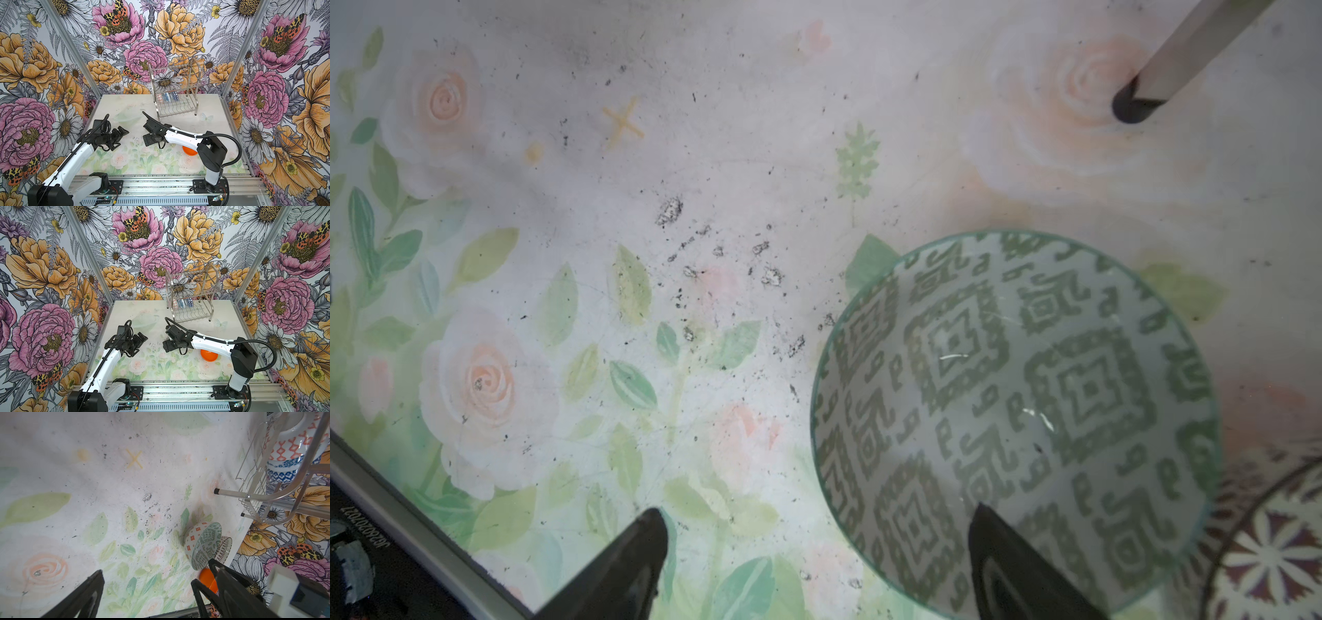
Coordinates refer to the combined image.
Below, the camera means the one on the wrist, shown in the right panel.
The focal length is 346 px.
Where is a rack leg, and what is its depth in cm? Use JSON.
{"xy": [1134, 101], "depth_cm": 14.4}
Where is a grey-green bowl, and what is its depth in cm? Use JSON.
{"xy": [1018, 419], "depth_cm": 15.2}
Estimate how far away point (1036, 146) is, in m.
0.16
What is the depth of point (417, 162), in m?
0.23
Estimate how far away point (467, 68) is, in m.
0.23
